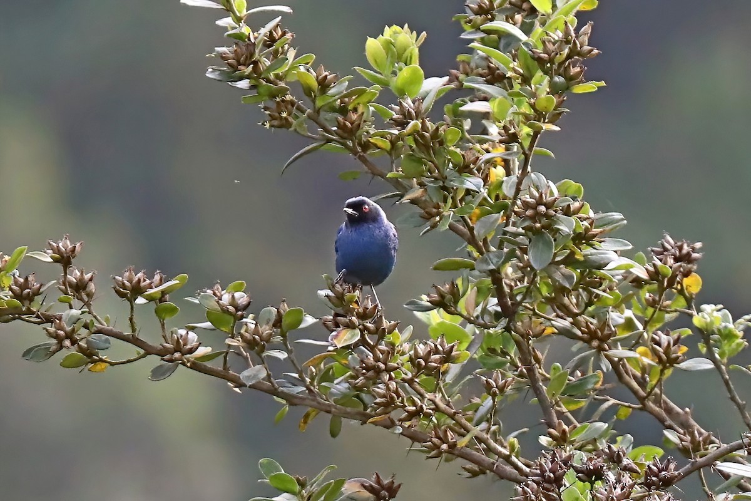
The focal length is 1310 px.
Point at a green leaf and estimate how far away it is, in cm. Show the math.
Position in the image: (503, 29)
Opposite edges: (482, 25), (527, 37)
Size in the image = √((527 - 482)² + (37 - 25)²) = 47 px
Real size ≈ 4.2 cm
Depth = focal length · real size / size in the image = 1310 · 4.2 / 47 = 117.1 cm
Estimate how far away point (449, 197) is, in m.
1.19
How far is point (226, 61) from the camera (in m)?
1.20
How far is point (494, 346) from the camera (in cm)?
130.4
